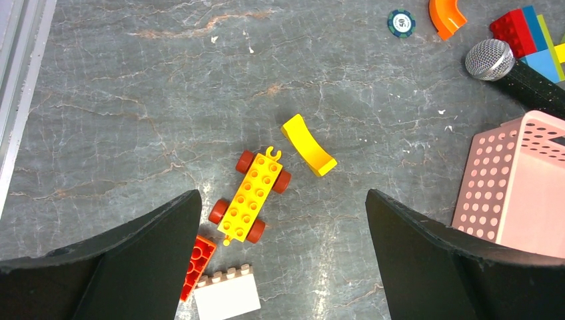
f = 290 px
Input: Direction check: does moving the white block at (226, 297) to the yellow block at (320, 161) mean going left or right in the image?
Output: right
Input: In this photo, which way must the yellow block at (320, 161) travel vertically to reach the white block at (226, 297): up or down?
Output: down
